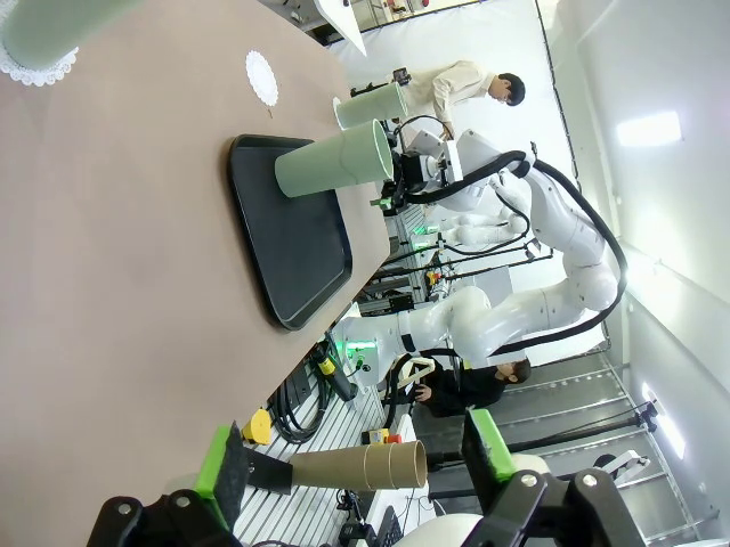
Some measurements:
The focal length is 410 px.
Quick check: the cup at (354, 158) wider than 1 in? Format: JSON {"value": true}
